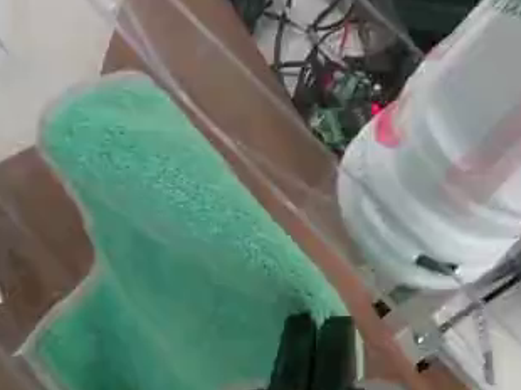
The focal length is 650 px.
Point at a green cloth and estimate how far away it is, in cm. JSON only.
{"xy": [195, 283], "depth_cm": 16.0}
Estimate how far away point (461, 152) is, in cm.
17.8
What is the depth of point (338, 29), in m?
0.577
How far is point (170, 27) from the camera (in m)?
0.222
